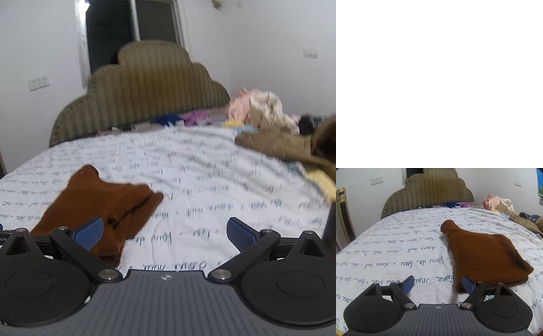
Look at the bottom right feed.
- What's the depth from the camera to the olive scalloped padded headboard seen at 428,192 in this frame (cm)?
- 128.3 centimeters
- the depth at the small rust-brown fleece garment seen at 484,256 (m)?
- 0.210 meters
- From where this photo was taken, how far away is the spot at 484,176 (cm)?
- 158.2 centimeters
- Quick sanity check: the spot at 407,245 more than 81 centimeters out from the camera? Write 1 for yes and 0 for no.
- 0
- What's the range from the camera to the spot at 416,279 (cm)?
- 20.5 centimeters
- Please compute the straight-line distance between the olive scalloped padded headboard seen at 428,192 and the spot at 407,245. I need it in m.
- 1.331 meters
